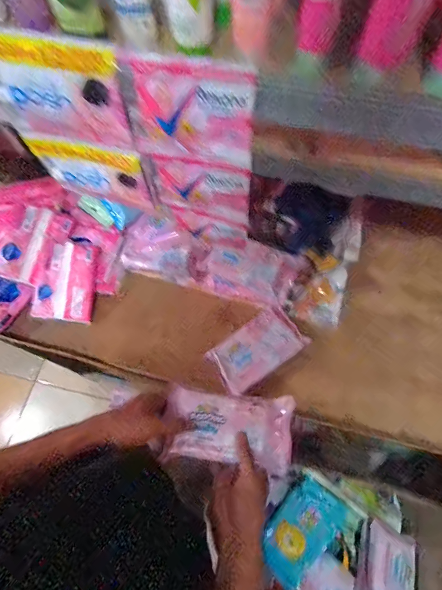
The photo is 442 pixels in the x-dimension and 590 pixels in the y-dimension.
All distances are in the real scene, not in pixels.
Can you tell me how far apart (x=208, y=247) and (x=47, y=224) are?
13.06 inches

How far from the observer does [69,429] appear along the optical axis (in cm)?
43.8

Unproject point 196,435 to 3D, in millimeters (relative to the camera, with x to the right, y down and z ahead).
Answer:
(-34, 199, 473)

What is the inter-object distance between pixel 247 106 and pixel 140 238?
481 mm

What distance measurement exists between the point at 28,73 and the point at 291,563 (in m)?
0.827

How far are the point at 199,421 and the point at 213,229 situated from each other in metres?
0.271

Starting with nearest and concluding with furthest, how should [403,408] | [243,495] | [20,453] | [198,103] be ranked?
1. [198,103]
2. [20,453]
3. [243,495]
4. [403,408]

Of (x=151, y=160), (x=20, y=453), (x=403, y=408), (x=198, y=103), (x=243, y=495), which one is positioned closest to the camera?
(x=198, y=103)

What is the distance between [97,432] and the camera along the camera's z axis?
447mm

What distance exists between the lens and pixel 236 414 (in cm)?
48.8

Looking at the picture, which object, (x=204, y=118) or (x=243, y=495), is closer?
(x=204, y=118)

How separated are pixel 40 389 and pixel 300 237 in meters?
1.241

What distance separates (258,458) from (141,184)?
392mm

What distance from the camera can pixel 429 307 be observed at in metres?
0.703

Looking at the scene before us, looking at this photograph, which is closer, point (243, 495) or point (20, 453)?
point (20, 453)

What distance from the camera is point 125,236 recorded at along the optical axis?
0.707m

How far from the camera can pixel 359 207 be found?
70.8 centimetres

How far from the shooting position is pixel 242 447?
47.2 centimetres

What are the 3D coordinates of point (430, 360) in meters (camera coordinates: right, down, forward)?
(0.416, 0.129, 0.666)

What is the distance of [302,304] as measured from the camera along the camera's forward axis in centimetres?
68.2

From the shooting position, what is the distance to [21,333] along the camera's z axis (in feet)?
2.272

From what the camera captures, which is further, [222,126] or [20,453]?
[20,453]

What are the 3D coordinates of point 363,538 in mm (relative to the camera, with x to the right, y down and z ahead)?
(268, 457, 629)
